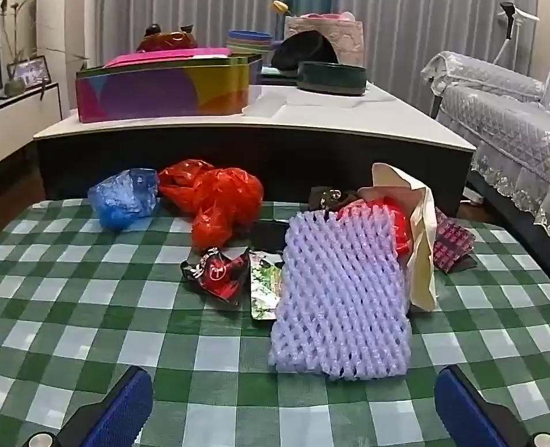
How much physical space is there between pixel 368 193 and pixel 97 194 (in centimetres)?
28.7

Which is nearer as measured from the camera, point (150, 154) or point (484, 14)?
point (150, 154)

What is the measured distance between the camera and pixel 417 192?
27.7 centimetres

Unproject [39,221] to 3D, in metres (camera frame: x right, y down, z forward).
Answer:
(-0.313, -0.013, 0.397)

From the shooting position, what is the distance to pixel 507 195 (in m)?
1.013

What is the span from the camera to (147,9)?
73.18 inches

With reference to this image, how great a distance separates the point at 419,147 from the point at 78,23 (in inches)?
78.28

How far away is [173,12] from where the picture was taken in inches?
74.17

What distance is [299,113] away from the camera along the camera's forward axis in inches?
18.05

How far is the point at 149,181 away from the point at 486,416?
0.393m

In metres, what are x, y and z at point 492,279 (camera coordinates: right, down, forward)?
(0.228, 0.053, 0.320)

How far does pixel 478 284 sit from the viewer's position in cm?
31.3

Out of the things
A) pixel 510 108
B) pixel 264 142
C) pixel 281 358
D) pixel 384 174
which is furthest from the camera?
pixel 510 108

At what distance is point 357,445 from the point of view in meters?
0.174

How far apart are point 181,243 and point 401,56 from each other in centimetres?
215.6

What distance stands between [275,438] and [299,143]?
31.5 centimetres

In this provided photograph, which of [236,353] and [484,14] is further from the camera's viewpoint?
[484,14]

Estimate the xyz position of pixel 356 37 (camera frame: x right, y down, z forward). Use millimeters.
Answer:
(211, -513, 852)

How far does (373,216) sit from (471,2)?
2.409m

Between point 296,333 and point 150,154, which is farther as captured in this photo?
point 150,154

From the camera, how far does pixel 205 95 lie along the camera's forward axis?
41.8 centimetres

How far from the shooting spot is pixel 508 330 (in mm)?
256

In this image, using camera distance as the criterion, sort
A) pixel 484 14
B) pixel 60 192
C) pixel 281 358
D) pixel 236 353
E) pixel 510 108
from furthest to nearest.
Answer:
pixel 484 14 > pixel 510 108 > pixel 60 192 > pixel 236 353 > pixel 281 358
